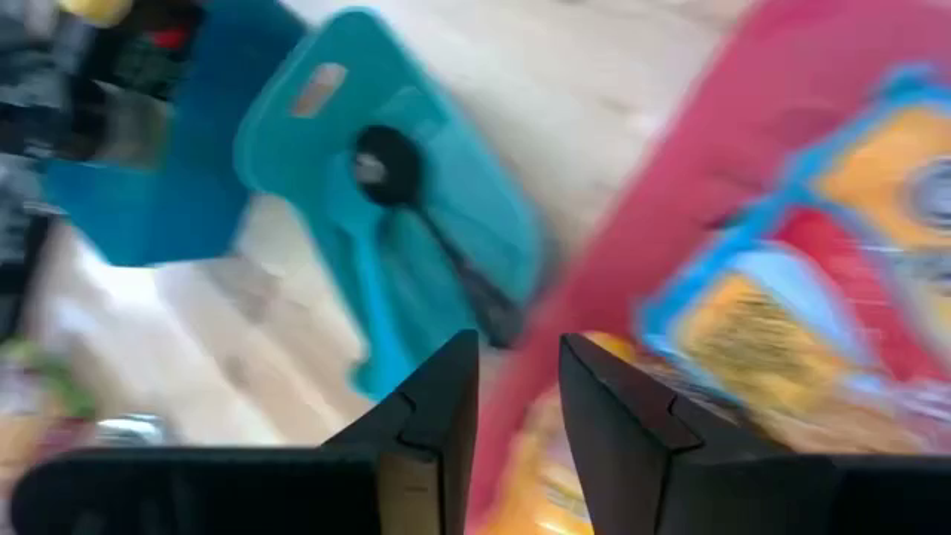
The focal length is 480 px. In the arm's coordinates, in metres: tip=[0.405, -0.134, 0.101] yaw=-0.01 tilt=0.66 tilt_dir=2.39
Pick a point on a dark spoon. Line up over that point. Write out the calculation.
Dark spoon: at (388, 156)
Going straight down, the gripper lands at: (609, 334)
Offset right in the picture ≈ -0.109 m
Offset up in the picture ≈ 0.083 m
Picture right, in the arm's axes = (cos(yaw), sin(yaw)) = (cos(-0.01), sin(-0.01)) = (1.000, -0.010)
Picture up, in the arm's axes = (-sin(yaw), cos(yaw)) = (0.010, 1.000)
Move = offset right · picture right + offset up · picture up = -0.109 · (1.000, -0.010) + 0.083 · (0.010, 1.000) = (-0.108, 0.084) m
New position = tip + move = (0.405, -0.134) + (-0.108, 0.084) = (0.297, -0.050) m
Length of the move = √((-0.108)² + 0.084²) = 0.137 m
Lined up before the move (within 0.02 m)? 0.137 ≥ 0.02, so no
